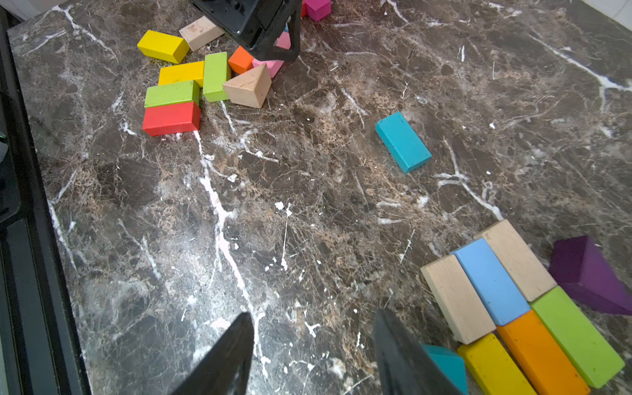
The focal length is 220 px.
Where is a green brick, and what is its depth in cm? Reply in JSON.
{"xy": [181, 92], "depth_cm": 27.2}
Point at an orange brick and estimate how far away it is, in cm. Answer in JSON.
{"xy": [554, 376], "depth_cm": 16.5}
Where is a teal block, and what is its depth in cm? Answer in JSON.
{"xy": [409, 151], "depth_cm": 23.0}
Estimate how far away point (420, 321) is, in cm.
19.4
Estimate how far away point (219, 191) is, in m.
0.244
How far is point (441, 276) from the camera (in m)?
0.191
